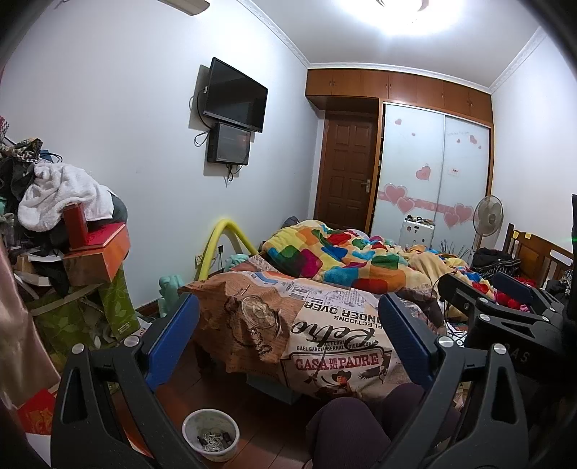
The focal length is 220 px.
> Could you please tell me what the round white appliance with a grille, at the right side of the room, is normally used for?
Blowing air to cool people
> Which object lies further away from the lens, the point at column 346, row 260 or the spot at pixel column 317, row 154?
the spot at pixel column 317, row 154
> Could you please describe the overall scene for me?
This is a cluttered bedroom with white walls, a reddish-brown tiled floor and a bed covered in bright, patterned fabrics. A dark screen is mounted high on the left wall, and there is a brown wooden door at the back beside a wardrobe. Clothes and other belongings are piled up on the left, and dark gripper parts or equipment appear in the foreground.
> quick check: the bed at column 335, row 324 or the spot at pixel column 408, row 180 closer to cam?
the bed at column 335, row 324
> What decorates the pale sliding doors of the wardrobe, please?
They are decorated with pink heart shapes.
